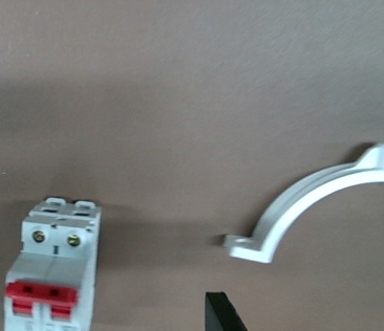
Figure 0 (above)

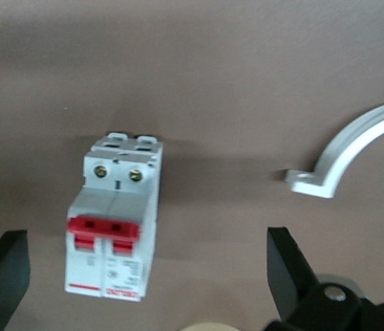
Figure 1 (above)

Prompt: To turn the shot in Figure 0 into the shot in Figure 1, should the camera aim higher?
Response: no

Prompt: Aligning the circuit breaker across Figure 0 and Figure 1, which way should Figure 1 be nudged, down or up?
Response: down

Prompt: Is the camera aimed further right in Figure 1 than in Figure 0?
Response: no

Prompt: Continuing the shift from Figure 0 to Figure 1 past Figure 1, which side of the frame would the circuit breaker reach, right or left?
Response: right

